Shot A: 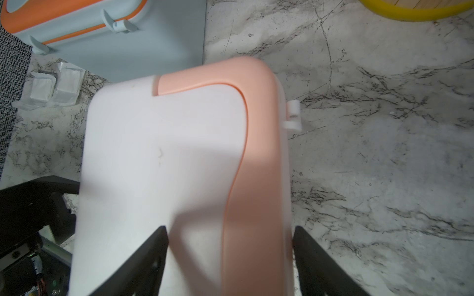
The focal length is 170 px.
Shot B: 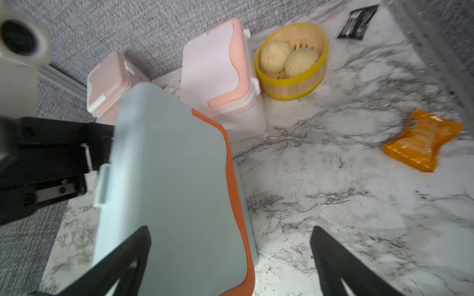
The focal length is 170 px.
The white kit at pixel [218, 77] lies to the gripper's left.
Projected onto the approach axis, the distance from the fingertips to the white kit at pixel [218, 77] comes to 283 mm.
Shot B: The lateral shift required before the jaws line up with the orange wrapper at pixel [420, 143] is 311 mm right.
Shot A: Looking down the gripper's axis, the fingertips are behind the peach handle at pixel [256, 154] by 12 mm.
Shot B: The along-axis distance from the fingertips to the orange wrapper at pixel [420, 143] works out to 184 mm.
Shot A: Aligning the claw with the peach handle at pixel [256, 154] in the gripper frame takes 13 mm right and 45 mm up.
